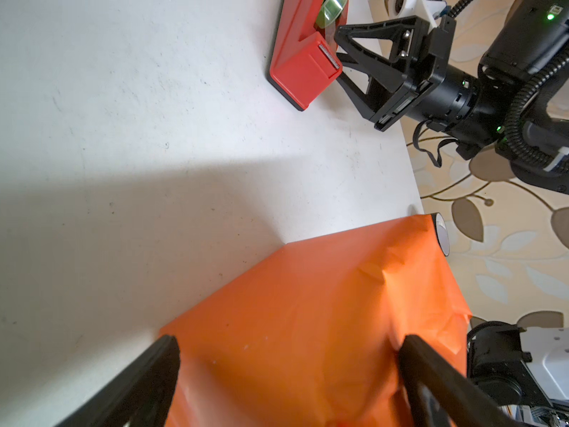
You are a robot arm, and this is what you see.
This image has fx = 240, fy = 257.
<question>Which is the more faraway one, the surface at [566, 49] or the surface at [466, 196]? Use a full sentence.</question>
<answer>In terms of distance to the camera, between the surface at [566, 49] and the surface at [466, 196] the larger belongs to the surface at [466, 196].</answer>
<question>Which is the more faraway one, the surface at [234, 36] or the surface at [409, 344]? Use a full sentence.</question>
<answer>In terms of distance to the camera, between the surface at [234, 36] and the surface at [409, 344] the larger belongs to the surface at [234, 36].</answer>
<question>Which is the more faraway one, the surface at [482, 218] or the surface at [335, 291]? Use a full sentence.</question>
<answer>In terms of distance to the camera, between the surface at [482, 218] and the surface at [335, 291] the larger belongs to the surface at [482, 218].</answer>
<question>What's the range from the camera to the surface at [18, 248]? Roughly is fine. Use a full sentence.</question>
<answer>Seen from the camera, the surface at [18, 248] lies at a depth of 117 mm.</answer>
